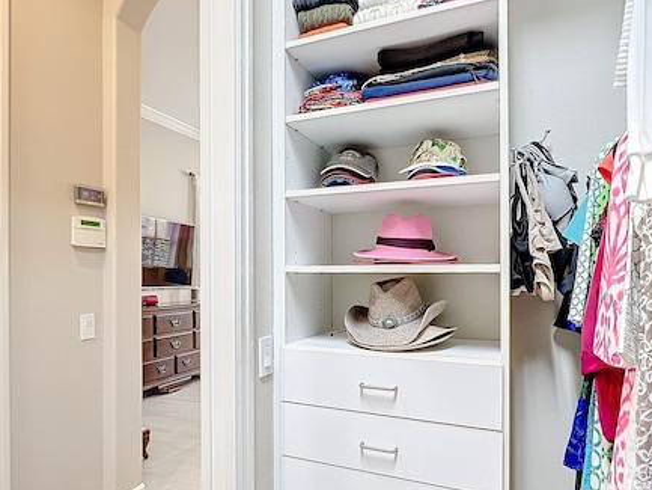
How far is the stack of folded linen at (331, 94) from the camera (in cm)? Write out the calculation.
Opposite edges: (304, 95), (362, 85)
True size ≈ 19.3 cm
Apparent size = √((362 - 304)² + (95 - 85)²) = 59 px
Focal length ≈ 450 px
Depth = focal length · true size / apparent size = 450 · 19.3 / 59 = 147.2 cm
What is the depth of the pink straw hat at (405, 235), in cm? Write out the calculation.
Opposite edges: (354, 256), (456, 256)
True size ≈ 31.2 cm
Apparent size = 456 - 354 = 102 px
Depth = focal length · true size / apparent size = 450 · 31.2 / 102 = 137.6 cm
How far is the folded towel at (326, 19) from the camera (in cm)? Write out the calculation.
Opposite edges: (297, 22), (355, 11)
True size ≈ 18.2 cm
Apparent size = √((355 - 297)² + (22 - 11)²) = 59 px
Depth = focal length · true size / apparent size = 450 · 18.2 / 59 = 138.8 cm
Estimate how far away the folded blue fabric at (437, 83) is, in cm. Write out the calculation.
Opposite edges: (361, 94), (498, 72)
True size ≈ 39.6 cm
Apparent size = √((498 - 361)² + (94 - 72)²) = 139 px
Depth = focal length · true size / apparent size = 450 · 39.6 / 139 = 128.2 cm
